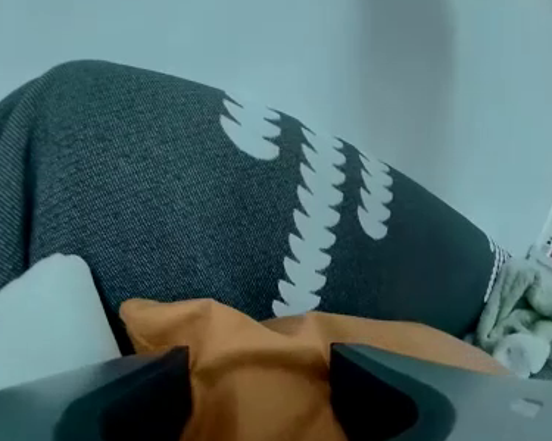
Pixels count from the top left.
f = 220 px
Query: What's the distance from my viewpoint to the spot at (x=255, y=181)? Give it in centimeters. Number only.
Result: 14.5
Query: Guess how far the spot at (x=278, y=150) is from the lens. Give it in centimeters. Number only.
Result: 15.4
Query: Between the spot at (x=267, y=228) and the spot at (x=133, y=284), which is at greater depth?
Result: spot at (x=267, y=228)
